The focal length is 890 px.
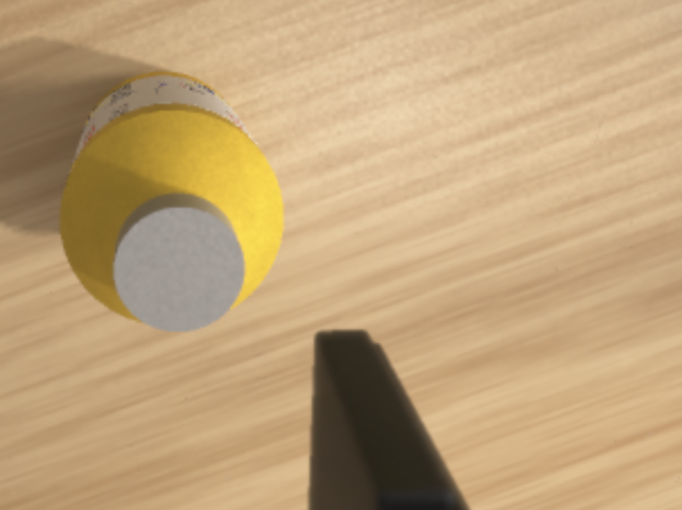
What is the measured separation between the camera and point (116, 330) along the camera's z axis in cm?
34.2

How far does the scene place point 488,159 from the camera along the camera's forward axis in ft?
1.160

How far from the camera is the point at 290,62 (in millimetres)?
324

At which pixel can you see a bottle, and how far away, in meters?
(170, 204), 0.199 meters

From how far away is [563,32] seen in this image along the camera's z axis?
344 millimetres

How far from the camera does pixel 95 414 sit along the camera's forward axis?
35.1 centimetres

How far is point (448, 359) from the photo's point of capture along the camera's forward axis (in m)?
0.377
